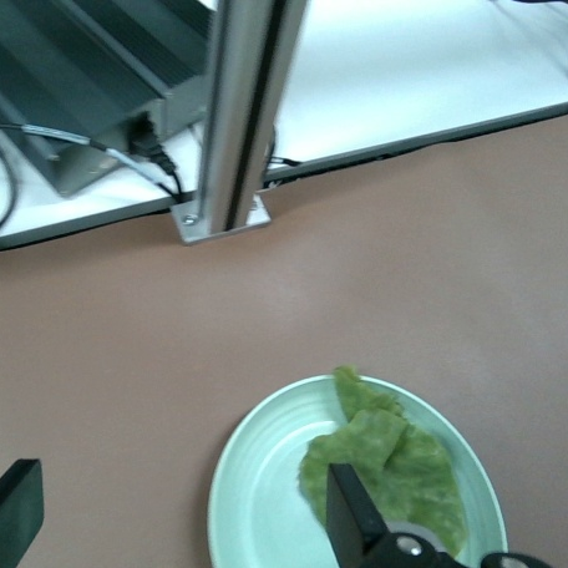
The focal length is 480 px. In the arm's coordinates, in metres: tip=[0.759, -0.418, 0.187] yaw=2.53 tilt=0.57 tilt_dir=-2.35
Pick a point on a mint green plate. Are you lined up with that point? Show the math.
Mint green plate: at (270, 551)
Where the gripper would land: (174, 517)
Offset right in the image ≈ 0.064 m
Offset up in the image ≈ -0.022 m
Image right, in the arm's axes = (cos(yaw), sin(yaw)) = (cos(2.53), sin(2.53)) = (-0.819, 0.574)
Image up, in the arm's axes = (-sin(yaw), cos(yaw)) = (-0.574, -0.819)
Move = offset right · image right + offset up · image up = 0.064 · (-0.819, 0.574) + (-0.022) · (-0.574, -0.819) = (-0.040, 0.055) m
Target = tip + move = (0.759, -0.418) + (-0.040, 0.055) = (0.719, -0.363) m
Distance to move = √((-0.040)² + 0.055²) = 0.068 m
Lined up (within 0.02 m)? 0.068 ≥ 0.02, so no
